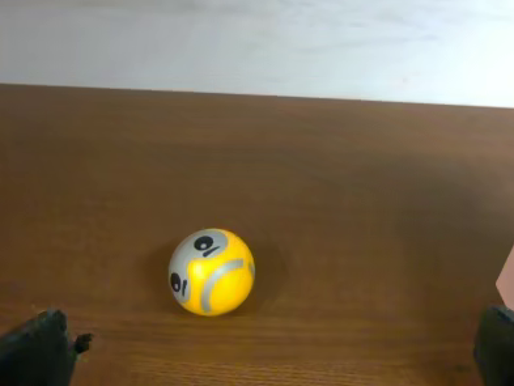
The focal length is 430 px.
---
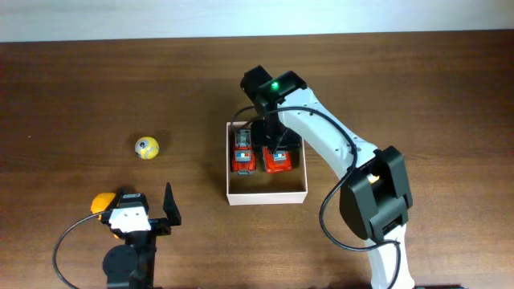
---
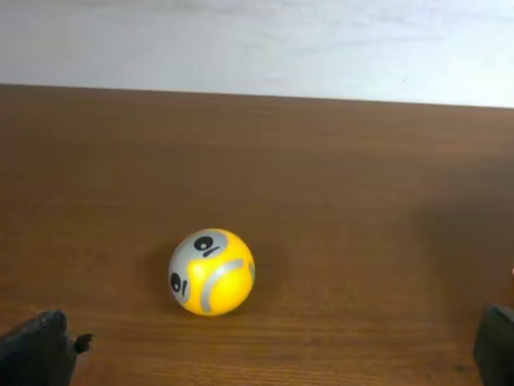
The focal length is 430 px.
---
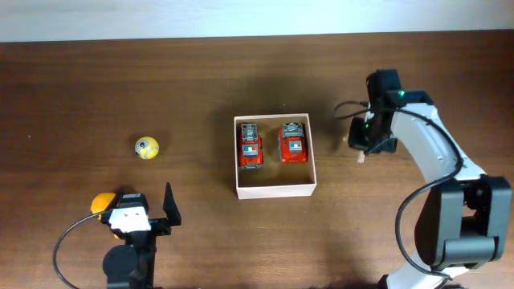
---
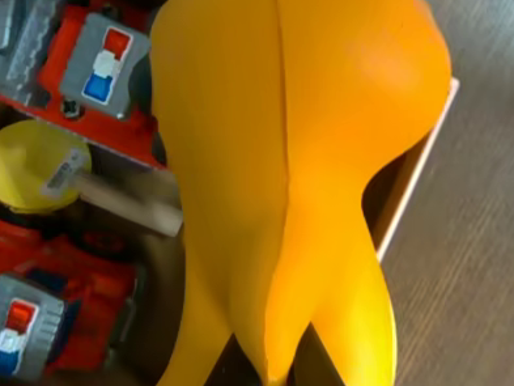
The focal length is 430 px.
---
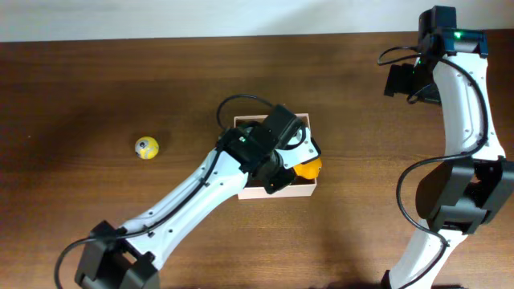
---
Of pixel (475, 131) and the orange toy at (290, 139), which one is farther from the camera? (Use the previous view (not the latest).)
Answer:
Pixel (475, 131).
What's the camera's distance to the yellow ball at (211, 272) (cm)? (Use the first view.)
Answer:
Around 27.6 centimeters.
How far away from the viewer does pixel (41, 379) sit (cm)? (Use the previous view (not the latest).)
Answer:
Around 18.7 centimeters.
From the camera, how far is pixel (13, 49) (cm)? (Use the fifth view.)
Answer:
Around 16.9 centimeters.
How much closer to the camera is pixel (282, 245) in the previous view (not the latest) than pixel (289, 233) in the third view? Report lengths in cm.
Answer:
29.6 centimeters.
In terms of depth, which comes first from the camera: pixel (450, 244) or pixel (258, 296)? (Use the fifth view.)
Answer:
Pixel (258, 296).
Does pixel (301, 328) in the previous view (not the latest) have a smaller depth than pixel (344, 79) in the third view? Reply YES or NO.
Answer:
YES.
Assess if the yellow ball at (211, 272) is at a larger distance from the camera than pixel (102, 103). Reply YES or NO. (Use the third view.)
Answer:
NO.
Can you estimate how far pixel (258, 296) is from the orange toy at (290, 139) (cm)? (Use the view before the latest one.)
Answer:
Around 2.9 centimeters.
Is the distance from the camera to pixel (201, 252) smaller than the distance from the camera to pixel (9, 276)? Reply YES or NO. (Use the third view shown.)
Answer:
YES.
